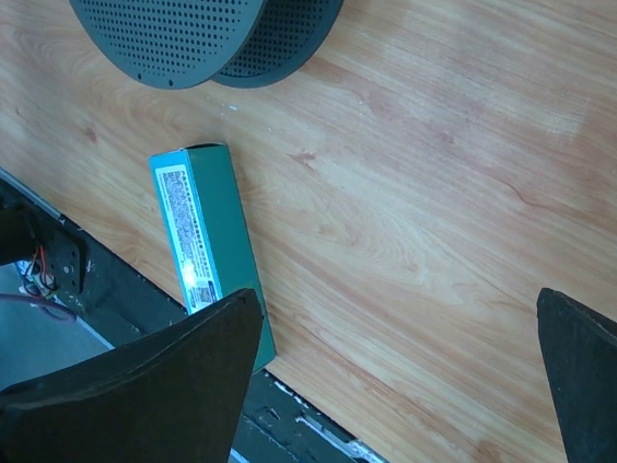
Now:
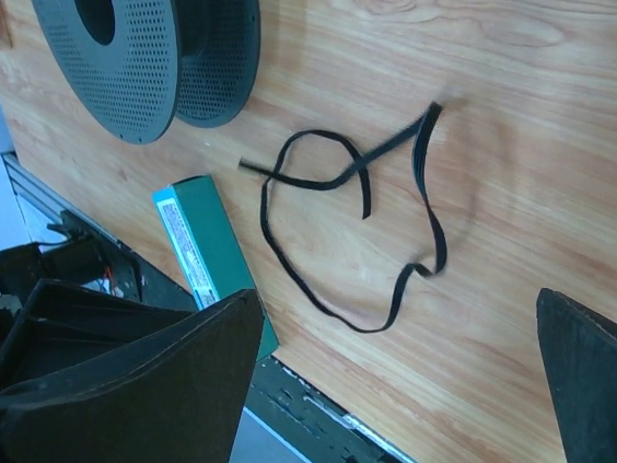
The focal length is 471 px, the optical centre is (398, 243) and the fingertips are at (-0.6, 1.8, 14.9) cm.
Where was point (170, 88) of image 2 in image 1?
[244, 20]
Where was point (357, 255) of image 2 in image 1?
[419, 255]
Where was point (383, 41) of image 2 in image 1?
[523, 10]
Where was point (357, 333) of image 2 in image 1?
[392, 345]
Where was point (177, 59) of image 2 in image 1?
out of view
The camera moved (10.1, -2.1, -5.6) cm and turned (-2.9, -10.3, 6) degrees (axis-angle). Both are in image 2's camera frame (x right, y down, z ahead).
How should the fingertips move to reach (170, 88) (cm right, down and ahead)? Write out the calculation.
Same point in image 1: (244, 20)
Lens distortion: small
Without the rotation = (244, 20) rotated by (2.9, 10.3, -6) degrees = (308, 14)
Disparity in x = 308 - 170 = 138 px
Pixels from centre = 308 - 398 = -90 px
Depth = (focal length * move right - pixels from centre * move ahead) / disparity = (471 * 10.1 - (-90) * (-5.6)) / 138 = (4757.1 - 504) / 138 = 4253.1 / 138 = 30.8 cm
Right of the camera: about -15.2 cm
Down from the camera: about -10.3 cm
Offset = (right, down, depth) - fingertips = (-15.2, -10.3, 30.8) - (-0.6, 1.8, 14.9) = (-14.6, -12.1, 15.9) cm
Between the fingers? no
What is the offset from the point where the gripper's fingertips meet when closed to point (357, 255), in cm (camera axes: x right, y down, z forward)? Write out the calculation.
Same point in image 1: (419, 255)
Lens distortion: small
Without the rotation = (419, 255) rotated by (2.9, 10.3, -6) degrees = (505, 224)
Disparity in x = 505 - 357 = 148 px
Pixels from centre = 505 - 398 = 107 px
Depth = (focal length * move right - pixels from centre * move ahead) / disparity = (471 * 10.1 - 107 * (-5.6)) / 148 = (4757.1 - (-599.2)) / 148 = 5356.3 / 148 = 36.2 cm
Right of the camera = (x - centre x) * depth / focal length = (357 - 398) * 36.2 / 471 = -3.2 cm
Down from the camera = (y - centre y) * depth / focal length = (255 - 243) * 36.2 / 471 = 0.9 cm
Offset = (right, down, depth) - fingertips = (-3.2, 0.9, 36.2) - (-0.6, 1.8, 14.9) = (-2.6, -0.9, 21.3) cm
Between the fingers? no
